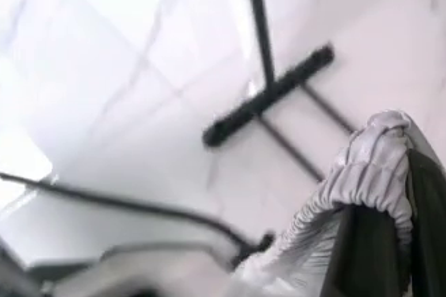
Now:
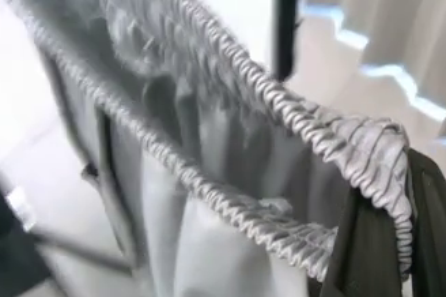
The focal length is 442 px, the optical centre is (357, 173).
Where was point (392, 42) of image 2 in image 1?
out of view
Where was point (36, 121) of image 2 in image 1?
out of view
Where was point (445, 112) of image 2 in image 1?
out of view
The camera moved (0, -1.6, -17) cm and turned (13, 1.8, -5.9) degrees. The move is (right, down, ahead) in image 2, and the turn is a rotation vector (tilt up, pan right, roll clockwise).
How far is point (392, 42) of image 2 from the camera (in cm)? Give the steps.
Match in image 1: out of view, so can't triangulate
Estimated depth ≈ 156.5 cm
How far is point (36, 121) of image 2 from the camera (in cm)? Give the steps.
Match in image 1: out of view, so can't triangulate
Estimated depth ≈ 126.7 cm
